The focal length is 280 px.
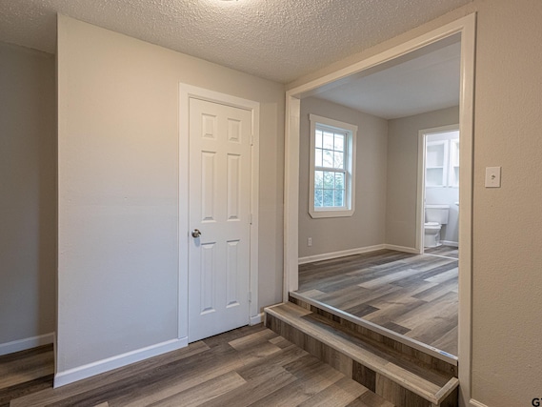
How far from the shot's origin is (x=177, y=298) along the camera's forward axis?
7.80 ft

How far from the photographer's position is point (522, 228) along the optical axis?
148cm

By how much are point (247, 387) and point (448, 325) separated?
1.63 m

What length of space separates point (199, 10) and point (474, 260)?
2252 millimetres

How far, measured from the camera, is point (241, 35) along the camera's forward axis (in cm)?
206

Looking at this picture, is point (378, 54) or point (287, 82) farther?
point (287, 82)

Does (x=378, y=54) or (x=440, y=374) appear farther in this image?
(x=378, y=54)

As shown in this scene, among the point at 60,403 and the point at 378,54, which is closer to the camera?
the point at 60,403

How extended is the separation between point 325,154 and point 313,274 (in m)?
1.92

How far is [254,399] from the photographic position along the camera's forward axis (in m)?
1.78

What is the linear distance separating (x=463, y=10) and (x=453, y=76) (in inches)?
72.7

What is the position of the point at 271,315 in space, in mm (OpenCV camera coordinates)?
(1, 1077, 2736)

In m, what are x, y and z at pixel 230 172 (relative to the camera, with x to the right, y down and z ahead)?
(-0.37, -0.29, 2.64)

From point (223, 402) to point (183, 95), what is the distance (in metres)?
2.24

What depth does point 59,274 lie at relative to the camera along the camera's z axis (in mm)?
1890

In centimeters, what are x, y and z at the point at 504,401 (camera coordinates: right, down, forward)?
(127, 108, 153)

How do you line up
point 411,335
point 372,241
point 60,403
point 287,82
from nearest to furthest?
1. point 60,403
2. point 411,335
3. point 287,82
4. point 372,241

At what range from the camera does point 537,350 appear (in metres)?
1.42

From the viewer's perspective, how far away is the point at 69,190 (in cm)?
191

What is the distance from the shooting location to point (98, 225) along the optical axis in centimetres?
202

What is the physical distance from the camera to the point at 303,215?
414 centimetres

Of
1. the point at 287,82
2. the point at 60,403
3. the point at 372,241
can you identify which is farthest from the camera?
the point at 372,241

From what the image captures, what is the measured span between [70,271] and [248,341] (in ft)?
4.91
